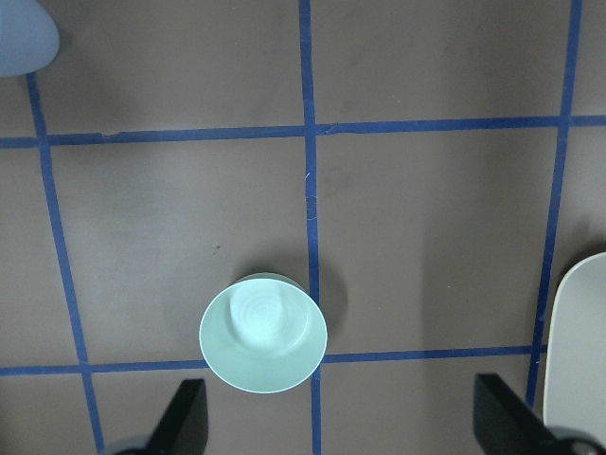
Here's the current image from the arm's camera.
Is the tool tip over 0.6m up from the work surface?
No
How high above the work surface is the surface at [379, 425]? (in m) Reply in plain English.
It's 0.000m up.
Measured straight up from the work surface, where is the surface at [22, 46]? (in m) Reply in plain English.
Its height is 0.071m.
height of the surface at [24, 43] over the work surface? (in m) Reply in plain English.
It's 0.068m up.
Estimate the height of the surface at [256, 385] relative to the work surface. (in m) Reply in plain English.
It's 0.036m up.
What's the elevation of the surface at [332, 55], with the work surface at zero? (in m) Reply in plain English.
It's 0.000m up.
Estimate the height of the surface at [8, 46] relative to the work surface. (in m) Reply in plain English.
Its height is 0.089m.
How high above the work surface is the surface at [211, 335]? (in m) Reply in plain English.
Its height is 0.028m.
